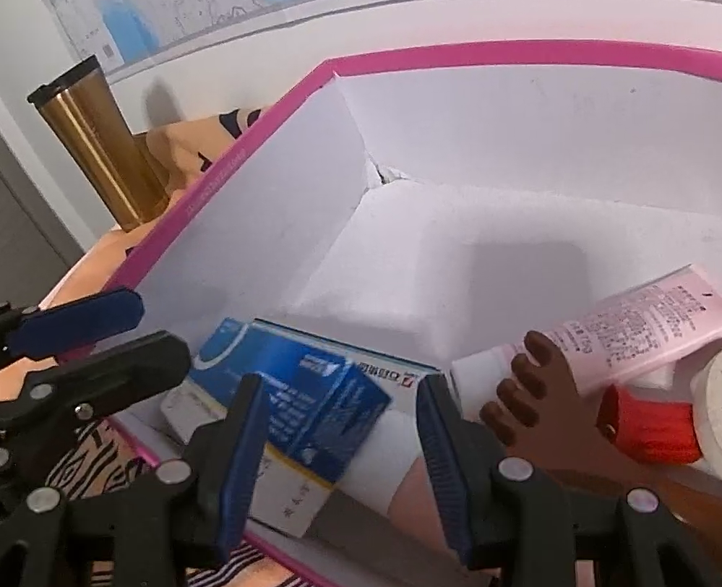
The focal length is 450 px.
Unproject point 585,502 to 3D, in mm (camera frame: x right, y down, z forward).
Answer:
(43, 39, 69)

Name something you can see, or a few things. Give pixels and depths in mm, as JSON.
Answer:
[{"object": "pink tube", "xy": [610, 339], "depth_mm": 162}]

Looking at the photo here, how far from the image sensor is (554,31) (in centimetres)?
21.6

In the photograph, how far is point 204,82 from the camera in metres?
0.426

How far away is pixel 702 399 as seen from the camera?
126 mm

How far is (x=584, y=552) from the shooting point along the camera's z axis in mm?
64

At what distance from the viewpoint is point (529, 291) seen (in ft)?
0.734

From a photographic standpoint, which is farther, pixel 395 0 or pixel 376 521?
pixel 395 0

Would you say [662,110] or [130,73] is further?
[130,73]

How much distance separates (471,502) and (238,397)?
0.197 feet

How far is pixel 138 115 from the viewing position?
55.3cm

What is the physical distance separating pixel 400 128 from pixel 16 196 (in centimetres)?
133.0

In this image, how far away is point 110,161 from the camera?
397mm

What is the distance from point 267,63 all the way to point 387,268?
0.237m

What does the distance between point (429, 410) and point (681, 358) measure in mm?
132

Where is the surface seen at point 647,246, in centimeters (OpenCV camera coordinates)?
(16.1, -2.5, 21.1)

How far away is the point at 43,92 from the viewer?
31.9cm

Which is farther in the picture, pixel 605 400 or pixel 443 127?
pixel 443 127
